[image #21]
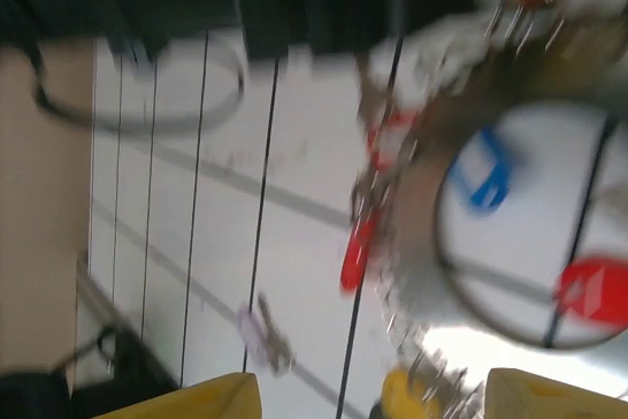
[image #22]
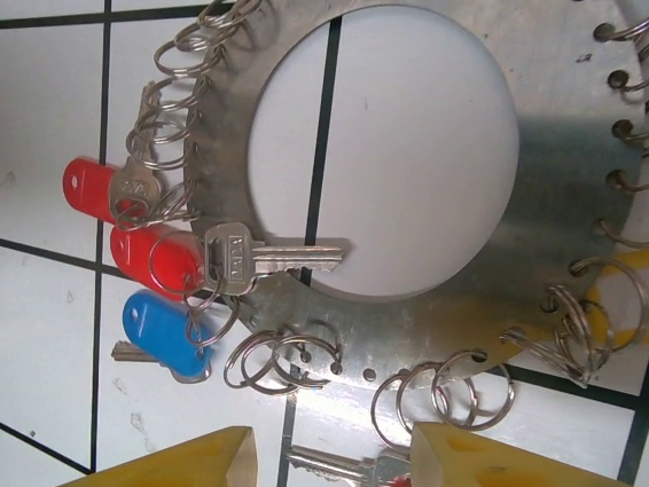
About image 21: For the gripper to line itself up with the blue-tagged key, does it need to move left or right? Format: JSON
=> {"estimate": "right"}
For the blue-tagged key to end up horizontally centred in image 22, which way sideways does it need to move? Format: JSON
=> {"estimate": "right"}
